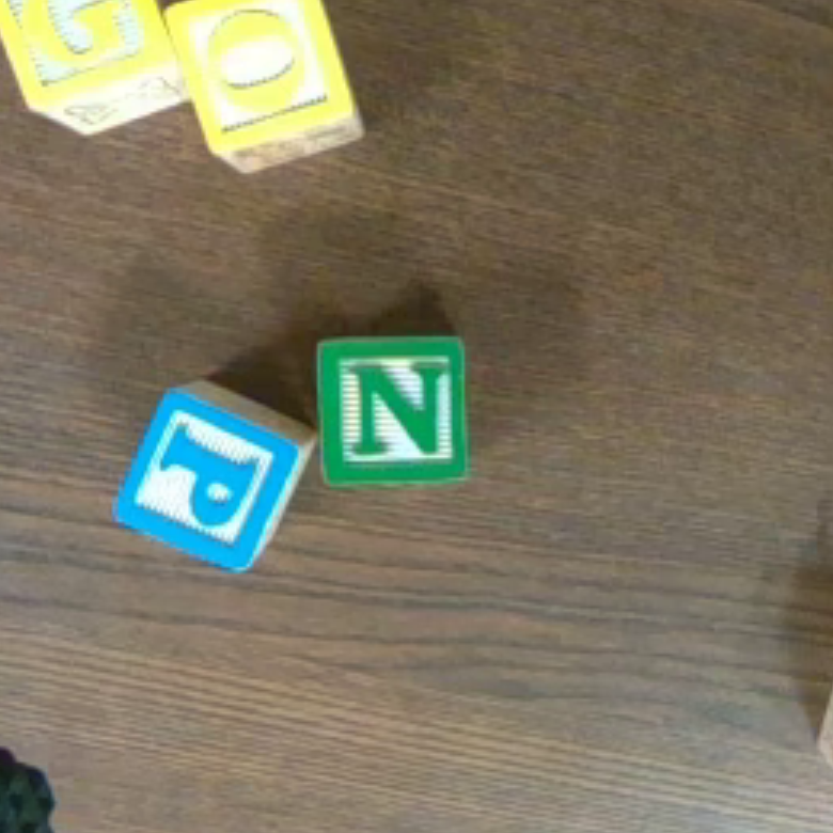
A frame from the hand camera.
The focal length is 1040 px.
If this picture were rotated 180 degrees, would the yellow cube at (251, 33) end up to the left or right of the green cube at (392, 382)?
Right
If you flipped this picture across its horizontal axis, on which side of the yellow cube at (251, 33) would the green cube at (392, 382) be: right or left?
Right
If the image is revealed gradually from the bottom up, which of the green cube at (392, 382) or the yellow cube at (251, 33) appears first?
The green cube
